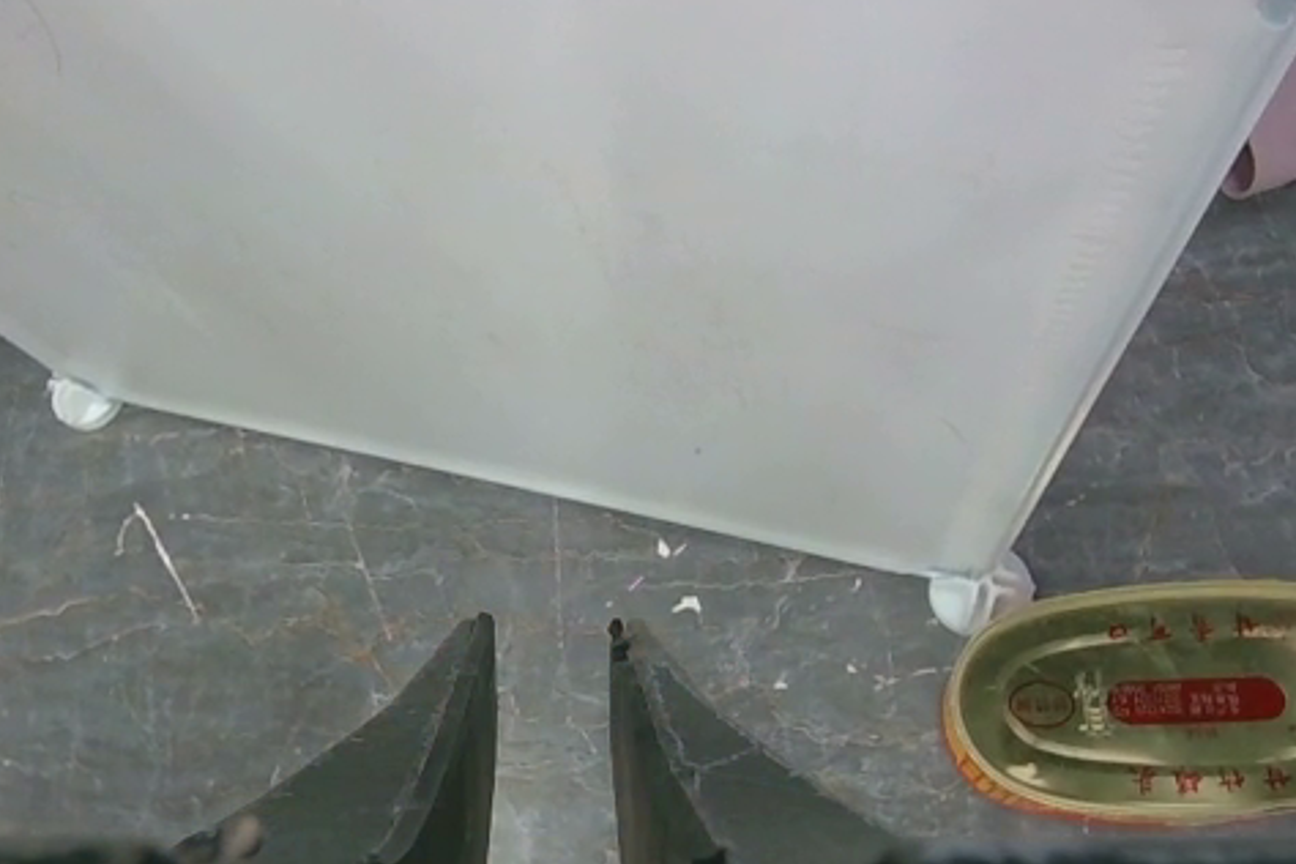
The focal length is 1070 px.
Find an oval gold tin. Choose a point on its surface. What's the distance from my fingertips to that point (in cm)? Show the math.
Where the fingertips would meet: at (549, 654), depth ≈ 14.9 cm
Oval gold tin: at (1155, 701), depth ≈ 33.2 cm
Ahead = object depth - fingertip depth = 33.2 - 14.9 = 18.3 cm
Right of the fingertips ≈ 18.7 cm
Down from the fingertips ≈ 3.6 cm
Straight-line distance = sqrt(ahead^2 + right^2 + down^2) = sqrt(18.3^2 + 18.7^2 + 3.6^2) = 26.4 cm
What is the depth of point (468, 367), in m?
0.33
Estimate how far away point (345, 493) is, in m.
0.46
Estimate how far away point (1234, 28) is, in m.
0.14
